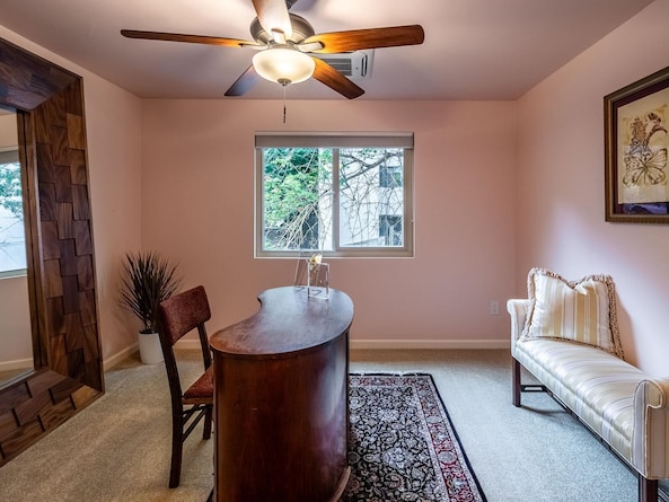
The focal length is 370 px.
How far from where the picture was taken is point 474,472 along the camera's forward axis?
1.78m

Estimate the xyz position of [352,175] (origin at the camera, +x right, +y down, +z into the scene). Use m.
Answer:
(0.18, -0.73, 3.53)

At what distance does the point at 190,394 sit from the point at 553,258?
8.89ft

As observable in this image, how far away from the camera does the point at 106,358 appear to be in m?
3.05

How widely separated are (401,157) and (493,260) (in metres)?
1.32

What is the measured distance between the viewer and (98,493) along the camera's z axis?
1.68 metres

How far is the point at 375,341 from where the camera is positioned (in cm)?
349

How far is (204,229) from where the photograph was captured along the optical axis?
346 cm

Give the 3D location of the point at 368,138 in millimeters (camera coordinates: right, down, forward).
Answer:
(320, -1060, 3429)

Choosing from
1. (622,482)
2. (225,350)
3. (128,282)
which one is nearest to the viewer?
(225,350)

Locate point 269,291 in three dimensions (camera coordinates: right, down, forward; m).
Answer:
(-0.41, 0.25, 2.29)

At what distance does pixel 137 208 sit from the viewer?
3413mm

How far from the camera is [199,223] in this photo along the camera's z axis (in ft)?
11.3

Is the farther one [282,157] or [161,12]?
[282,157]

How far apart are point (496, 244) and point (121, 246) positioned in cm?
339

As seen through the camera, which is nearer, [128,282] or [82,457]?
[82,457]

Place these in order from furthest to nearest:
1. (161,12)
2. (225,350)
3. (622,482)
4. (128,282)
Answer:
(128,282)
(161,12)
(622,482)
(225,350)

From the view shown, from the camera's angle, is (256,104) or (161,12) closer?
(161,12)

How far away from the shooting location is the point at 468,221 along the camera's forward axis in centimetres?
343

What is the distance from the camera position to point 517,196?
3.40 m

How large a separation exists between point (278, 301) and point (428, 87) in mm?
2227

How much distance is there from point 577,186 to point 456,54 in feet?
4.07

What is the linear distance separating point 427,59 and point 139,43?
1.88m
